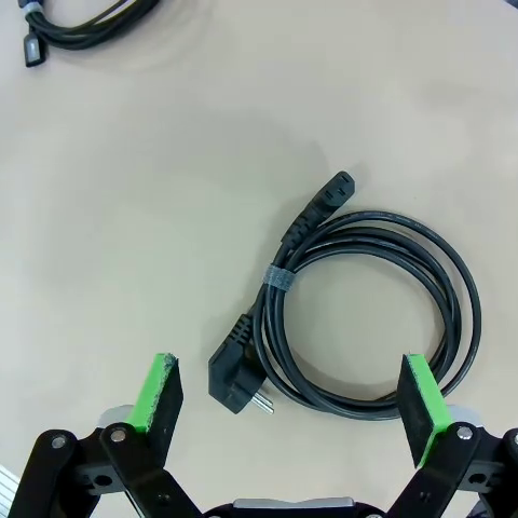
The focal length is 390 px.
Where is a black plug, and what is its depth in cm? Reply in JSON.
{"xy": [337, 191], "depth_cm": 22.1}
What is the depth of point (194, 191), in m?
0.266
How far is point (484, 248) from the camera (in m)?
0.262
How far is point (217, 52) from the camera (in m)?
0.257
